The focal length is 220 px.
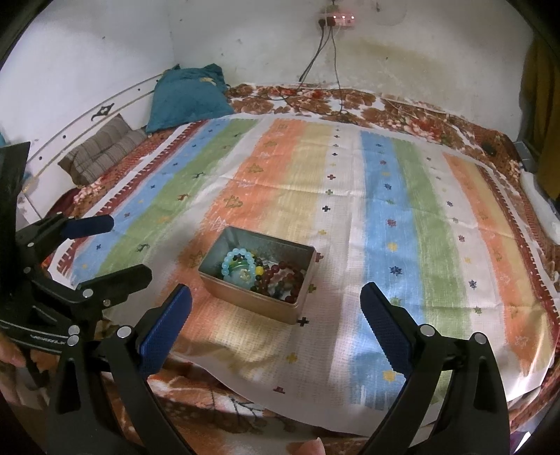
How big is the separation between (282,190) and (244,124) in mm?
422

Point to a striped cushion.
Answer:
(100, 148)

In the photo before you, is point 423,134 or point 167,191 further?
point 423,134

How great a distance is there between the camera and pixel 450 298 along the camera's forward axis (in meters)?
0.269

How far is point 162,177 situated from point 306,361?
1.860 feet

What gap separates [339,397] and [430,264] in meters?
0.280

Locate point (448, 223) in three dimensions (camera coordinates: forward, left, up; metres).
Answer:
(0.380, -0.386, 0.012)

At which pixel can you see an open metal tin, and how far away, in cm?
(284, 310), 24.7 cm

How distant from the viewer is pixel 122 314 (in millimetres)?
267

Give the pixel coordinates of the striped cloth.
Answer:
[350, 182]

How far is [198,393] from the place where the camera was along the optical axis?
0.149 m

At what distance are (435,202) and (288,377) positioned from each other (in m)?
0.490

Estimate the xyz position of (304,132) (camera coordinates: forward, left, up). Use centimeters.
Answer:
(65.4, -8.1, 31.5)

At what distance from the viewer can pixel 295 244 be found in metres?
0.291

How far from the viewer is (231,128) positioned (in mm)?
711

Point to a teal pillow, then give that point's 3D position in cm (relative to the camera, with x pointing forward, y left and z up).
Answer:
(189, 98), at (74.4, 38.7, 56.1)

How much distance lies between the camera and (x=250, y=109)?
2.721 ft

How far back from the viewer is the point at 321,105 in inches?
31.96

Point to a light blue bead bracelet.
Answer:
(235, 261)

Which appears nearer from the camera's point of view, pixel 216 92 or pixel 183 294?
pixel 183 294

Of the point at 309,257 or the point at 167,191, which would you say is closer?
the point at 309,257

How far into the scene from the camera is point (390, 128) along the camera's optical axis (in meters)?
0.698
